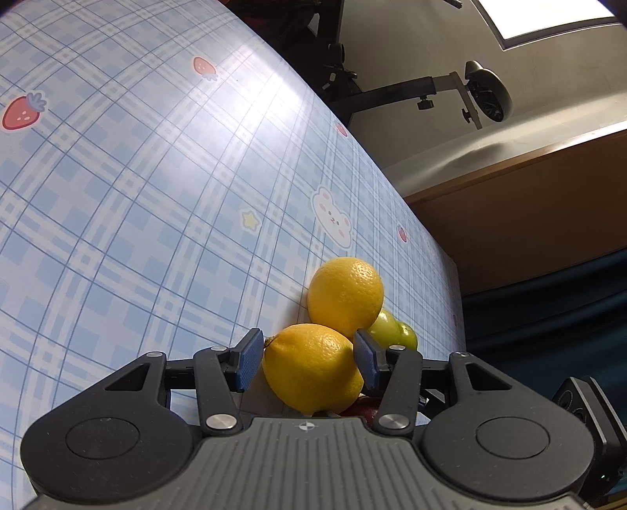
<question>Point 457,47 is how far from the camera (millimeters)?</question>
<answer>About 824 millimeters.</answer>
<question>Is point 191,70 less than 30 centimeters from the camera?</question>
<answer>yes</answer>
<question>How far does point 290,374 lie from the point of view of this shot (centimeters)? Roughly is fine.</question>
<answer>About 15 centimeters from the camera.</answer>
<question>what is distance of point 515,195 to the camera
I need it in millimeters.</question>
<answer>Somewhere near 531 millimeters.</answer>
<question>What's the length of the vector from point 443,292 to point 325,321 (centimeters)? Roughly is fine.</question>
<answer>Estimated: 41 centimeters.</answer>
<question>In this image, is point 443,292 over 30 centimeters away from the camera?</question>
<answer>yes</answer>
